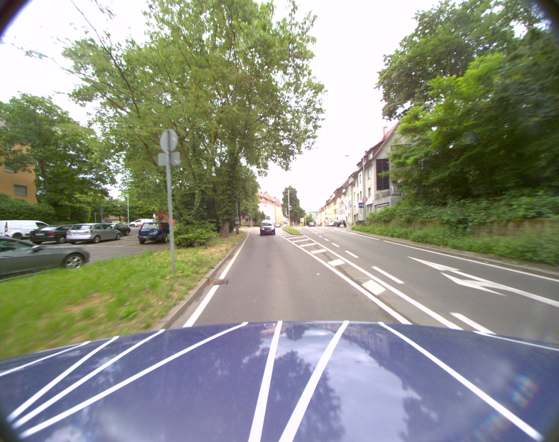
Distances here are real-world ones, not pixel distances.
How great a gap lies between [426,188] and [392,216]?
324 centimetres

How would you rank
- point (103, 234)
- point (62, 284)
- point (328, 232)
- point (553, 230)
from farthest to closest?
point (328, 232) → point (103, 234) → point (553, 230) → point (62, 284)

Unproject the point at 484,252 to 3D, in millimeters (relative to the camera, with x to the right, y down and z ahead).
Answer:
(7404, 1054, 7144)

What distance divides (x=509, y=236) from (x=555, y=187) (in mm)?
2523

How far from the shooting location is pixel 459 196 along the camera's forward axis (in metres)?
12.1

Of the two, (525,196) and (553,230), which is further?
(525,196)

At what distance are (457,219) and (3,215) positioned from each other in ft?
117

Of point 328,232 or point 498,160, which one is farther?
point 328,232

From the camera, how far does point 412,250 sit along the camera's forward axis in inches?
361

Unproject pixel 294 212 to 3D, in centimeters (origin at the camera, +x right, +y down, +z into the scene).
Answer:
(399, -294, 5510)

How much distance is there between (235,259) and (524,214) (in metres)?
10.7

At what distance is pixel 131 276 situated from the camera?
520 centimetres

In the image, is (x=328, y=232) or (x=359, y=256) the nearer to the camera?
(x=359, y=256)

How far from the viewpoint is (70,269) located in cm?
661

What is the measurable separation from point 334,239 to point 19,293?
14.5 metres

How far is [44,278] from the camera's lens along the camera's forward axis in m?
5.35

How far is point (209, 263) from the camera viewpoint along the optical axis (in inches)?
275

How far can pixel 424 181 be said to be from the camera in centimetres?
1617

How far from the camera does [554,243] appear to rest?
536 centimetres

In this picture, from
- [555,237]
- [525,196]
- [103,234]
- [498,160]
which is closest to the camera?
[555,237]

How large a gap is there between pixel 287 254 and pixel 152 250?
901 centimetres

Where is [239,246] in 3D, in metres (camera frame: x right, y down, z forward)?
(-2.72, 1.55, 12.90)

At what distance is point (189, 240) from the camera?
9.60 m
